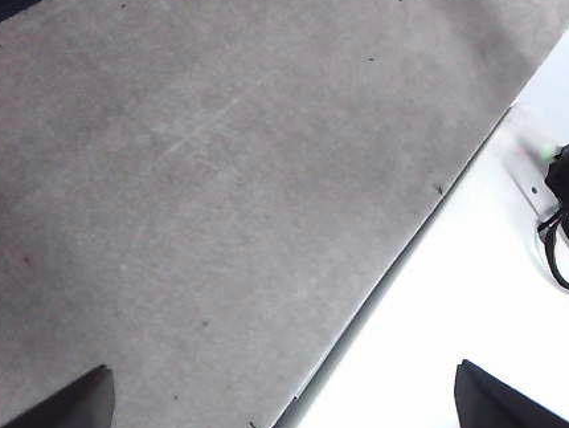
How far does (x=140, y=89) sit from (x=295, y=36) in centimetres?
12.5

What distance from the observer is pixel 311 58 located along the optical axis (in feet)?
1.363

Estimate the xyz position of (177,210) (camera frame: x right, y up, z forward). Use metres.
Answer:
(-0.058, 0.002, 0.329)

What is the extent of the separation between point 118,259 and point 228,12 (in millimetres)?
183

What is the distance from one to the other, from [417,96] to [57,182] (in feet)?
0.894

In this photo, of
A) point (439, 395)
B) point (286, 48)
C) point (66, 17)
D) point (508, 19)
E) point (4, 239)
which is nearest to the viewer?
point (4, 239)

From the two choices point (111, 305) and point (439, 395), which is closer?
point (111, 305)

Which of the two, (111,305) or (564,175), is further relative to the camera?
(564,175)

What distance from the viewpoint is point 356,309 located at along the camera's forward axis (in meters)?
0.364

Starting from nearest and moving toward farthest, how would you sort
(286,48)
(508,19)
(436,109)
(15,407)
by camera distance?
(15,407)
(286,48)
(436,109)
(508,19)

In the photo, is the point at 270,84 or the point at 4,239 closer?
the point at 4,239

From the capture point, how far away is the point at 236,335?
1.053ft

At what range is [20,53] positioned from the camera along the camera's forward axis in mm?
316

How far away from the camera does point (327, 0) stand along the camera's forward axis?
442 millimetres

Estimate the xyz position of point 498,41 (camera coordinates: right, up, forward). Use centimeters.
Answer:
(18.5, 14.9, 52.9)

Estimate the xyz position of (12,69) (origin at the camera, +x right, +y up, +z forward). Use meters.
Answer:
(-0.138, 0.073, 0.311)

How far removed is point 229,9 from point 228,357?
0.728ft

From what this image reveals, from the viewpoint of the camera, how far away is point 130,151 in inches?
12.86

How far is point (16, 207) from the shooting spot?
28.9cm

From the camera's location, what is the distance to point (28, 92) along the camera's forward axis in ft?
1.019

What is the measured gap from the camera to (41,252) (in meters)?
0.287

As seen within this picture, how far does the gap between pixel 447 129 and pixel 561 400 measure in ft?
0.694

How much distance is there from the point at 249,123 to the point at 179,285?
11.4cm
